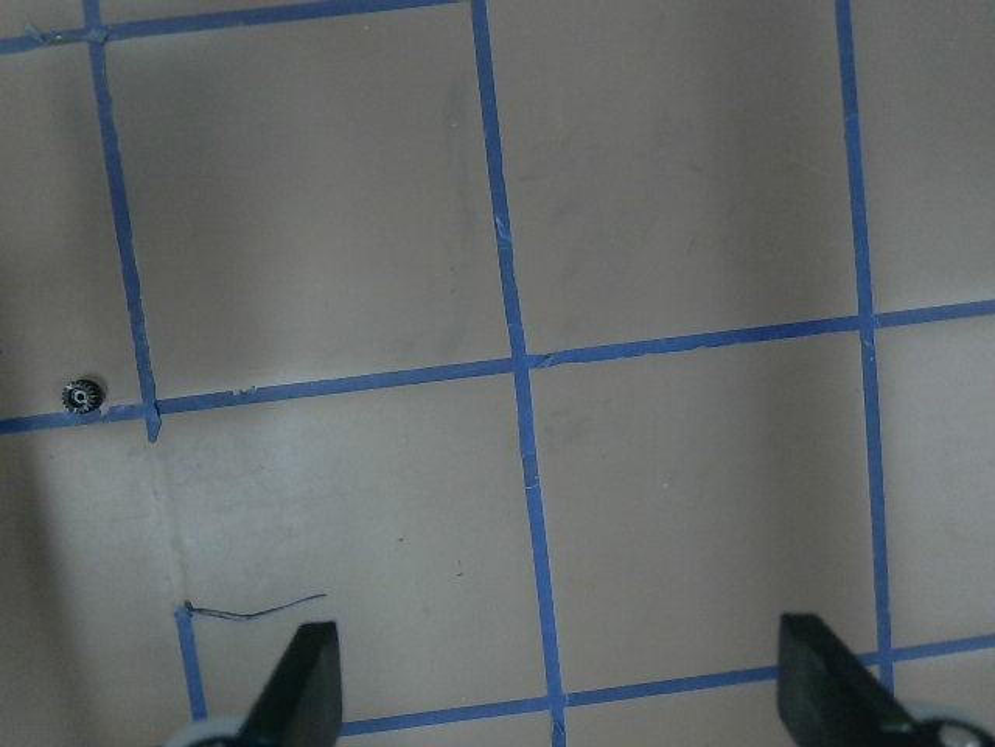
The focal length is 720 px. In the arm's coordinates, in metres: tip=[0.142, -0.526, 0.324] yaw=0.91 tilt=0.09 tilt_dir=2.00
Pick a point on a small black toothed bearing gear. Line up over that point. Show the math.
Small black toothed bearing gear: at (81, 396)
Where the gripper would land: (501, 442)
Error right in the picture ~ -0.274 m
Error up in the picture ~ 0.039 m
Picture right, in the arm's axes = (cos(yaw), sin(yaw)) = (cos(0.91), sin(0.91)) = (0.614, 0.790)
Picture up, in the arm's axes = (-sin(yaw), cos(yaw)) = (-0.790, 0.614)
Move = error right * picture right + error up * picture up = -0.274 * (0.614, 0.790) + 0.039 * (-0.790, 0.614) = (-0.199, -0.193) m
New position = tip + move = (0.142, -0.526) + (-0.199, -0.193) = (-0.057, -0.719) m
Length of the move = sqrt((-0.199)**2 + (-0.193)**2) = 0.277 m
Lined up before moving (within 0.02 m)? 0.277 >= 0.02, so no
